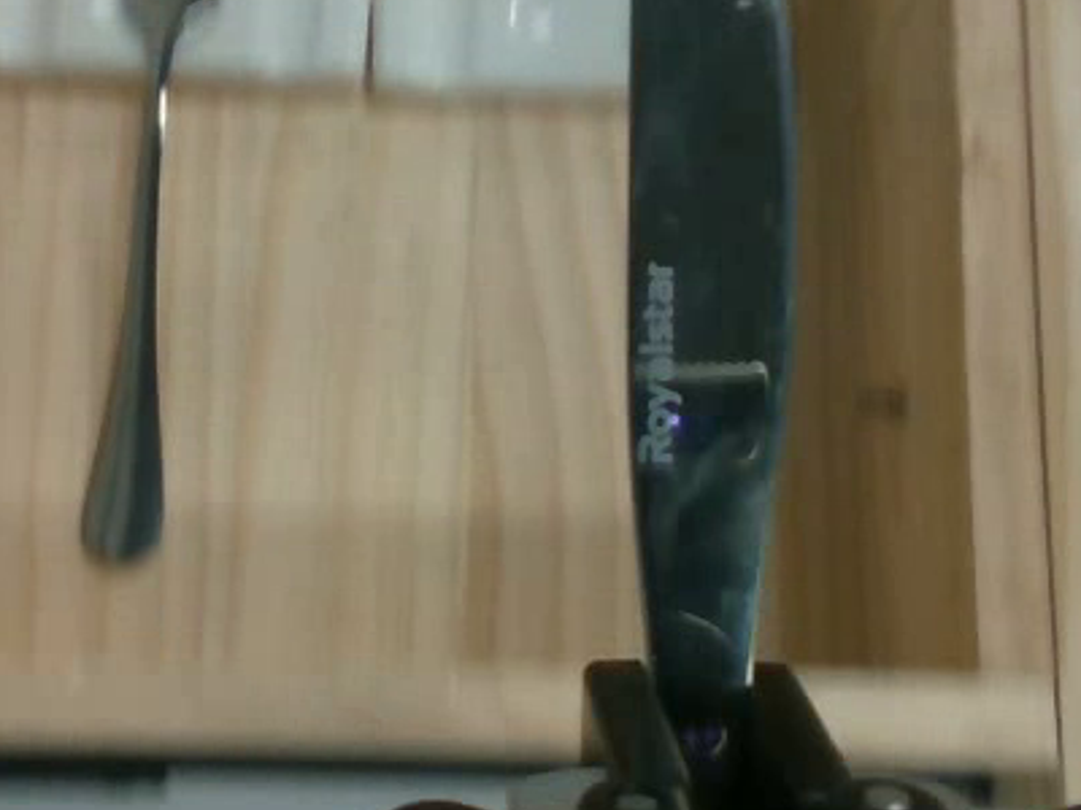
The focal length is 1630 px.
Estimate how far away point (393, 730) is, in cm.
31.3
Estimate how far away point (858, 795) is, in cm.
13.9
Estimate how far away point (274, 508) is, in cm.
43.2
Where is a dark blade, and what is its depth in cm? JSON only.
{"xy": [709, 87], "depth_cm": 16.7}
